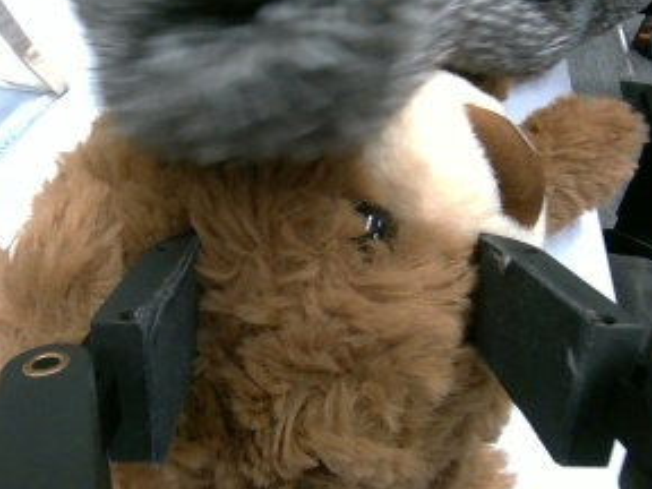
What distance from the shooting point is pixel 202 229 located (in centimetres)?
8.9

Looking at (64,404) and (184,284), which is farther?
(184,284)

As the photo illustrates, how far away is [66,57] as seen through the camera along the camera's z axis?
0.281 meters

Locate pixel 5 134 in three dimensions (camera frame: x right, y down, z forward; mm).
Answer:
(-166, -57, 243)

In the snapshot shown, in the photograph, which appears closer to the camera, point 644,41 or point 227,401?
point 227,401

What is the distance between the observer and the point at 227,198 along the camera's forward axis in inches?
3.47

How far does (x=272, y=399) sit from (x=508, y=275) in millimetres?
44

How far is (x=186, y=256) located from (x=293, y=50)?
0.039 m

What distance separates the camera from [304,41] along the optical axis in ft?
0.260

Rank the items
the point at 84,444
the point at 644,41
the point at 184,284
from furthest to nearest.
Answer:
the point at 644,41, the point at 184,284, the point at 84,444

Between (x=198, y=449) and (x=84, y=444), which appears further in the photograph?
(x=198, y=449)

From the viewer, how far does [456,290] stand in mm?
88

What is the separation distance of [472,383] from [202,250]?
2.16 inches

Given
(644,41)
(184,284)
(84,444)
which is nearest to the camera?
(84,444)

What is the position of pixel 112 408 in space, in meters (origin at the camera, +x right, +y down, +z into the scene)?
(-0.028, 0.022, 0.063)

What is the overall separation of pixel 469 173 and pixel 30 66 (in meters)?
0.252

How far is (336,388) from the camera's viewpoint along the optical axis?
0.271 feet

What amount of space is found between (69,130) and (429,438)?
0.781 ft

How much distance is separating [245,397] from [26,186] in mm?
198

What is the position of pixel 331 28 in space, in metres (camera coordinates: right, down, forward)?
(0.001, -0.035, 0.079)

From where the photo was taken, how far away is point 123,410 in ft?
0.216

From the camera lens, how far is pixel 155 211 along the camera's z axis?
0.299 feet

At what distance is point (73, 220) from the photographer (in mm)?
87
